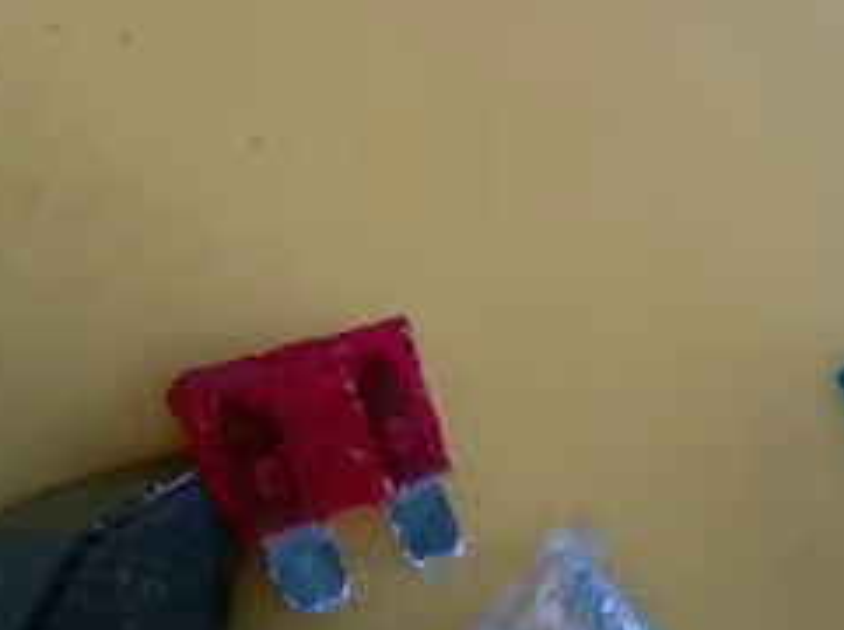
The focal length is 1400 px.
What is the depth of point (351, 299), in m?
0.11
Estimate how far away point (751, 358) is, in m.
0.14
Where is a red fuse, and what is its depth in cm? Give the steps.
Pixel: (306, 432)
Endpoints: (219, 503), (440, 432)
Size in pixels = √((440 − 219)² + (503 − 432)²) = 232 px
Actual size ≈ 1.7 cm
Distance from the camera = focal length × actual size / size in pixels = 1400 × 1.7 / 232 = 10.3 cm
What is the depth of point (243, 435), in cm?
9.7
